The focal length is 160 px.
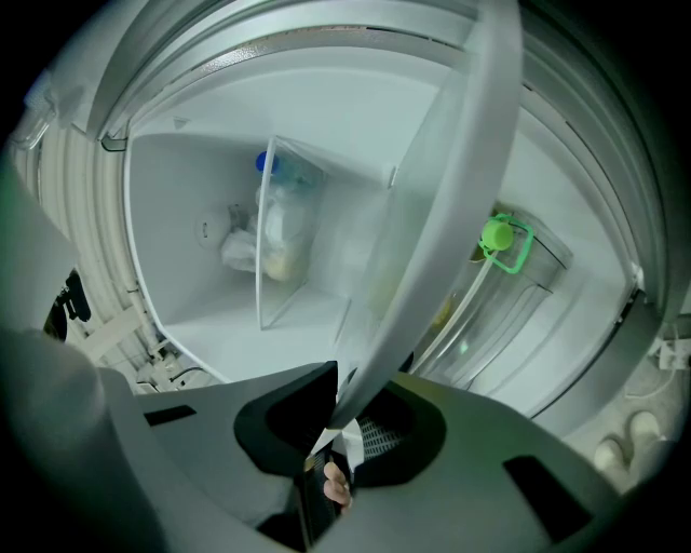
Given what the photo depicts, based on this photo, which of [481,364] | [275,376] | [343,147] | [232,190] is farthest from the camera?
[232,190]

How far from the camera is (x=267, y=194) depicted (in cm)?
24.0

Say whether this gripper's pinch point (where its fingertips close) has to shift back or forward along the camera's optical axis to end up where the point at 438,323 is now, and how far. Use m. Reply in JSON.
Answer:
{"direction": "forward", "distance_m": 0.190}

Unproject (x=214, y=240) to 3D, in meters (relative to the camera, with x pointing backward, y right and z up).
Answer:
(-0.358, -0.347, 0.100)

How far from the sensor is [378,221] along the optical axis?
47.8 cm

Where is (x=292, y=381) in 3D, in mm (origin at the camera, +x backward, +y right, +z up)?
(-71, -27, -51)

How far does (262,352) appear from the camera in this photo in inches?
12.88

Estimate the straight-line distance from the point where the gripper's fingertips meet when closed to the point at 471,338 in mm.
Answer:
304

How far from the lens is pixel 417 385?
0.068m

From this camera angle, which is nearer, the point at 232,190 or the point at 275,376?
the point at 275,376

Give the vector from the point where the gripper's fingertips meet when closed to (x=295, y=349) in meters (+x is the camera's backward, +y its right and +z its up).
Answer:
(-0.255, -0.114, -0.115)

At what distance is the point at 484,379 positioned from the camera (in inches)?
10.49

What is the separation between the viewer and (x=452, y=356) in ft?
0.948

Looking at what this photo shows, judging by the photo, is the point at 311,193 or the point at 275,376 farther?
the point at 311,193

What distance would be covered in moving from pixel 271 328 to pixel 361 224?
15.50 inches

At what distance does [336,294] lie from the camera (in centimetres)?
60.5

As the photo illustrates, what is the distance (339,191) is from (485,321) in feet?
1.614

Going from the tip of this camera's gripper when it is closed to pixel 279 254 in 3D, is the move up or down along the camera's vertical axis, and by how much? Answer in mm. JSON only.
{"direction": "up", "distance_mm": 114}

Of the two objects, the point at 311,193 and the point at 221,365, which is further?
the point at 311,193

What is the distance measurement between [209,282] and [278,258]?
218 millimetres

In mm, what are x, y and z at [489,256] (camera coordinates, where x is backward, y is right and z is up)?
(-160, 172, 26)

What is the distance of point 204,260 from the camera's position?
0.351m

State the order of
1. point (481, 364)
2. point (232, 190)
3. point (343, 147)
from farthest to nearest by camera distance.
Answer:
point (232, 190)
point (481, 364)
point (343, 147)

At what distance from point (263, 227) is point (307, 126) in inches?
6.89

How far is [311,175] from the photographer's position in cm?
36.7

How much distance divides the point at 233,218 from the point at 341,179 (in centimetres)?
33.2

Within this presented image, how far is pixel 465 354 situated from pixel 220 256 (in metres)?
0.651
